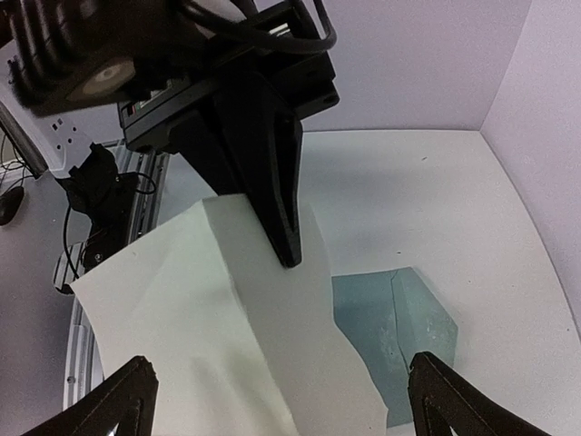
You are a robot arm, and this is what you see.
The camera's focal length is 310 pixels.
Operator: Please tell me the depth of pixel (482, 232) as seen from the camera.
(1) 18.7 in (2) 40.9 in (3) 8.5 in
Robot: 1
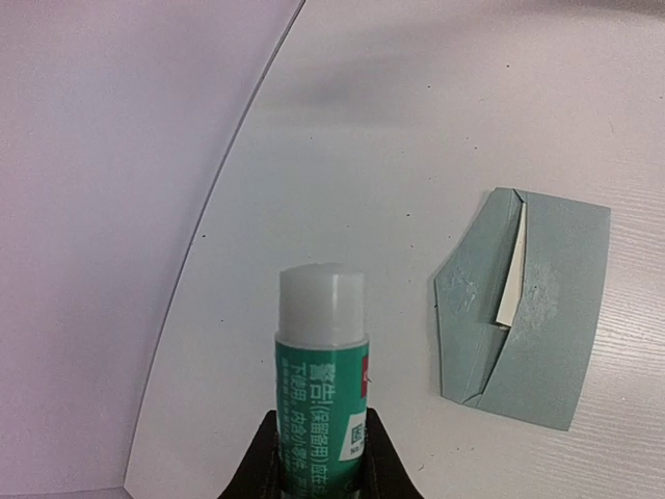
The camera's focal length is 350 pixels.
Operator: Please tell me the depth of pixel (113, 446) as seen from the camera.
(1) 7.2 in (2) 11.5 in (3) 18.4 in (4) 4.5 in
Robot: 3
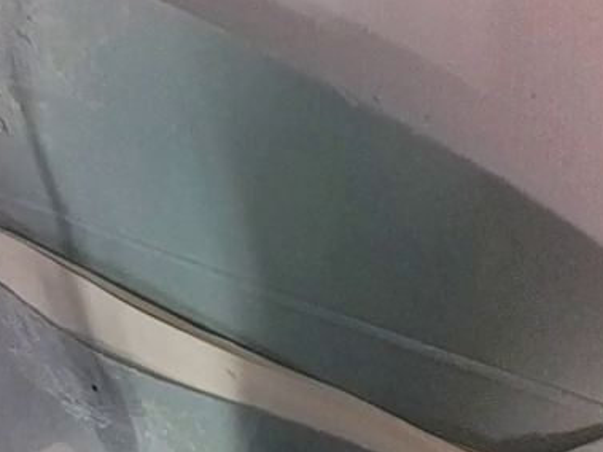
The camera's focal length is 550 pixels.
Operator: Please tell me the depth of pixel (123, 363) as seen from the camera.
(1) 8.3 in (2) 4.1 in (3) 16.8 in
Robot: 2
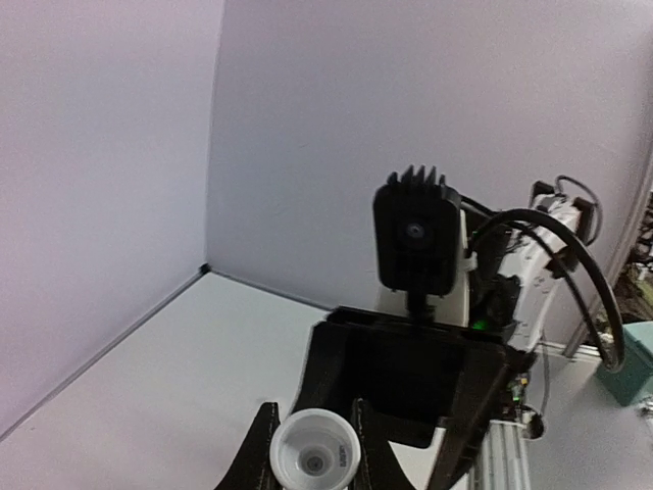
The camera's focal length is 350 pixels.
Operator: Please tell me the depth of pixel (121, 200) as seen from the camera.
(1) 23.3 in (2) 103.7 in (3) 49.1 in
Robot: 1
